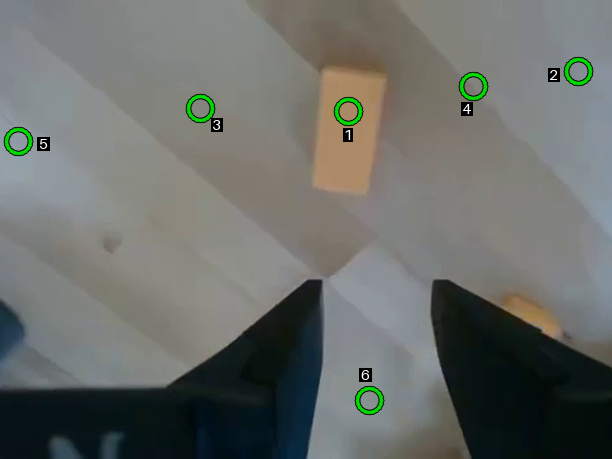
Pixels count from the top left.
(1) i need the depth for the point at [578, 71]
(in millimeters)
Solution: around 182mm
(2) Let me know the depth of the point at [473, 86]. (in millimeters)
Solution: around 196mm
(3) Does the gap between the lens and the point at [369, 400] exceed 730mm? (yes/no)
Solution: no
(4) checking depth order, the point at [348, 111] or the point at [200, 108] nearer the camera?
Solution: the point at [348, 111]
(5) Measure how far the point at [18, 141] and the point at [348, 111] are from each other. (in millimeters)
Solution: around 215mm
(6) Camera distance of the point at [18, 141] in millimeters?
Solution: around 271mm
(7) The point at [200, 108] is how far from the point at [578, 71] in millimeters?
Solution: around 193mm
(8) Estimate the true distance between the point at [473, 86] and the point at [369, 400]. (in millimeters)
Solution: around 237mm
